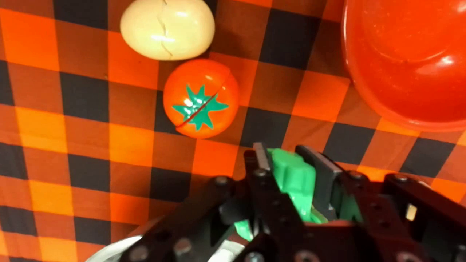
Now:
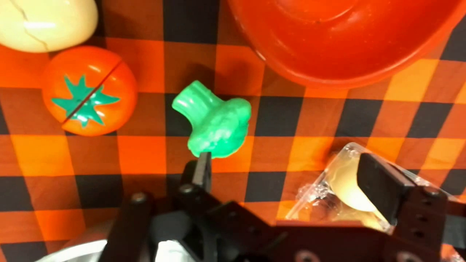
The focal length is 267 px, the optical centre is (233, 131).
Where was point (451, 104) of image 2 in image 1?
out of view
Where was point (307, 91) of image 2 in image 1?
[381, 124]
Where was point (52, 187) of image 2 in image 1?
[131, 174]
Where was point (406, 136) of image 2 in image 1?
out of view
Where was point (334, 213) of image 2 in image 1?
hidden
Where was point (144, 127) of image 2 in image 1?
[222, 134]
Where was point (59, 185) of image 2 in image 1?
[136, 173]
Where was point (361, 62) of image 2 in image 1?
[449, 107]
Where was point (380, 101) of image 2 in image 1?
[453, 144]
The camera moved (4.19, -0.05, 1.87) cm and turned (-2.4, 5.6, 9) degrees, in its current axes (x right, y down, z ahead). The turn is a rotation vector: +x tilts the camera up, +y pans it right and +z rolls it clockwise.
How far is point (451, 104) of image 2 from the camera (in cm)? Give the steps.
Same point in image 1: out of view, so can't triangulate
Estimated depth ≈ 26.8 cm
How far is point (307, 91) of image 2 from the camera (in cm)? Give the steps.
Same point in image 1: (381, 124)
Lens distortion: small
Corrected for the turn = (381, 124) rotated by (2.4, -5.6, -9) degrees = (346, 93)
Parallax in x = 346 - 307 = 39 px
Pixels from centre = 346 - 233 = 113 px
Depth = (focal length × move right - pixels from centre × move ahead) / parallax = (267 × 4.19 - 113 × 1.87) / 39 = (1118.73 - 211.31) / 39 = 907.42 / 39 = 23.3 cm
